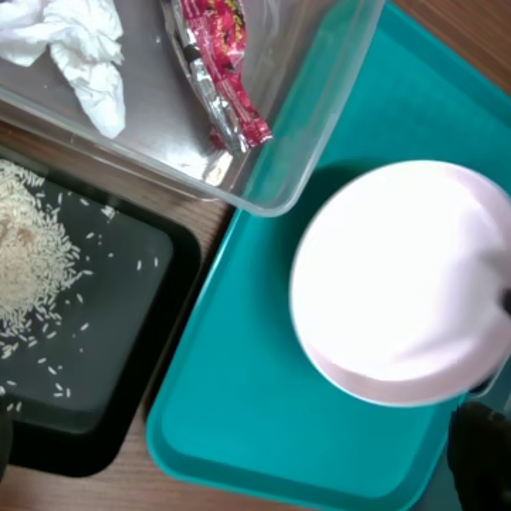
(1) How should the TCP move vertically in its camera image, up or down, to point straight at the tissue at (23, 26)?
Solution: Up
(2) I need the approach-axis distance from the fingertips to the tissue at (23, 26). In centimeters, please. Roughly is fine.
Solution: About 21 cm
